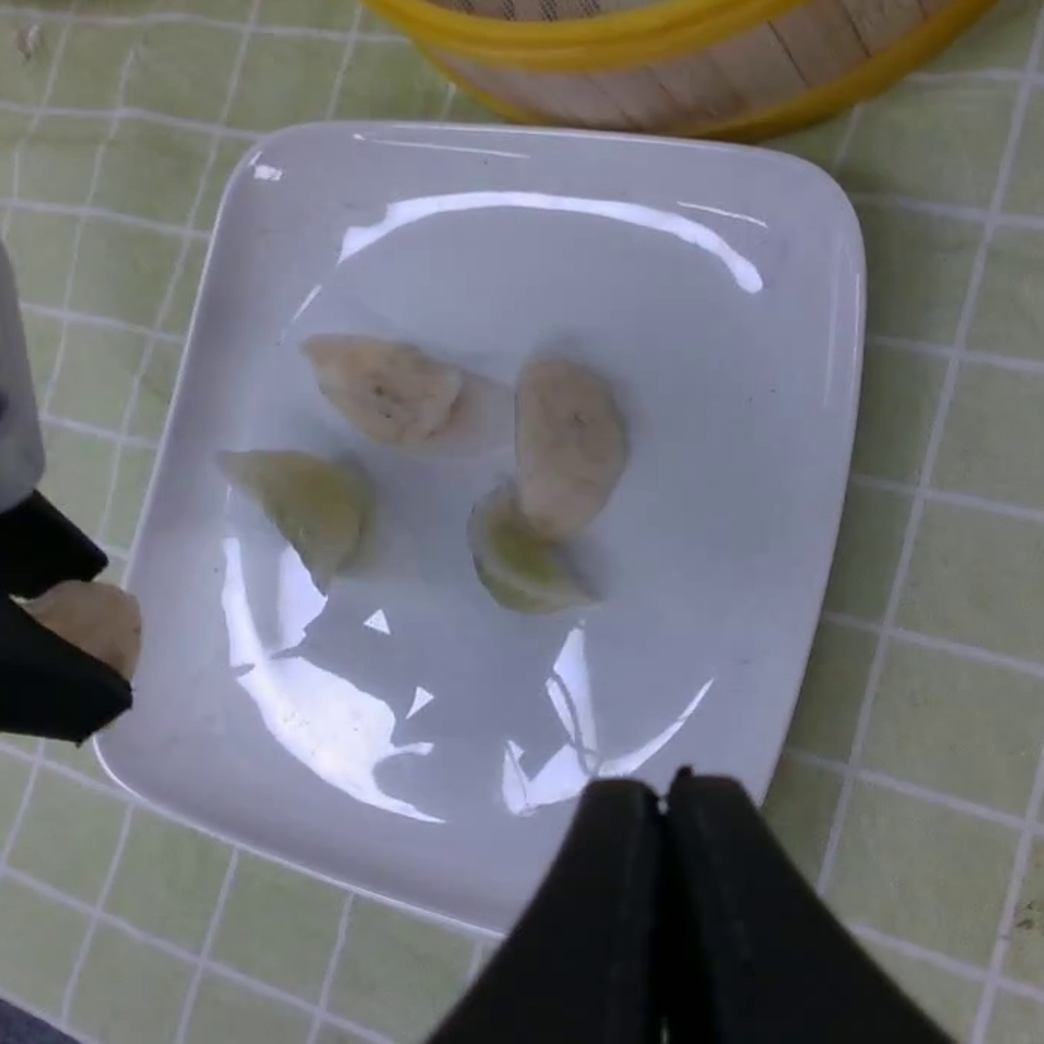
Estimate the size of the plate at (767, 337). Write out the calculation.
True size ≈ 23.7 cm
Opposite edges: (397, 901), (585, 133)
Size in the image = sqrt((585 - 397)^2 + (901 - 133)^2) = 791 px
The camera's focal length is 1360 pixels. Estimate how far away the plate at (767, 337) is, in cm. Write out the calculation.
Depth = focal length * true size / size in the image = 1360 * 23.7 / 791 = 40.7 cm
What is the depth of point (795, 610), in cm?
36.6
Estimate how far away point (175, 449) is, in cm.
46.6
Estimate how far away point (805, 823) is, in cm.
37.4
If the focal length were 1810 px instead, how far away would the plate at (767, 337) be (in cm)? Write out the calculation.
Depth = focal length * true size / size in the image = 1810 * 23.7 / 791 = 54.2 cm
